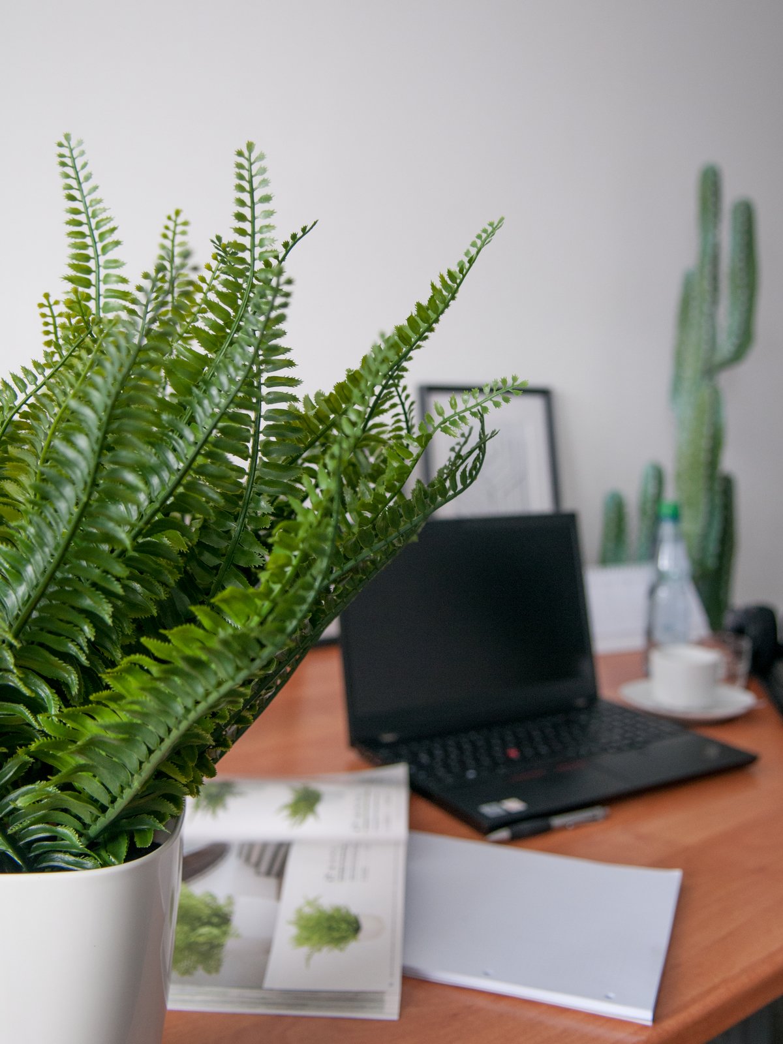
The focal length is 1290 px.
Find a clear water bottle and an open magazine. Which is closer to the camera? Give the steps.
Clear water bottle: at (669, 583), depth ≈ 170.6 cm
Open magazine: at (295, 897), depth ≈ 93.9 cm
Comparison: 93.9 < 170.6
Closer to the camera: open magazine
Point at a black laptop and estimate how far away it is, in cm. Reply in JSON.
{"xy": [500, 680], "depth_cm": 128.9}
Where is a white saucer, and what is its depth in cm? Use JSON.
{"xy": [711, 713], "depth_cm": 131.9}
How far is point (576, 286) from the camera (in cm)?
184.2
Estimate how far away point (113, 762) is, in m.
0.675
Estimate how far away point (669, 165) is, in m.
1.951
